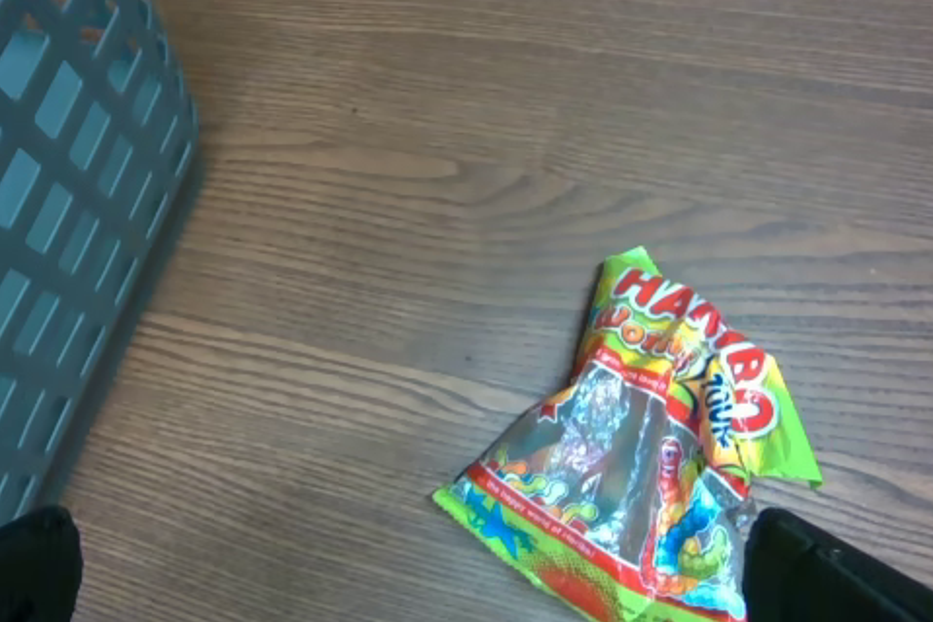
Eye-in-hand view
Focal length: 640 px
Quick check: fingertips to the candy bag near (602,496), along the approach axis, how far, in centimeters? Format: JSON
Answer:
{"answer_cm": 13.5}
Which way should I jog the tool to line it up with the candy bag, left or right? Format: JSON
Answer:
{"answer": "right"}
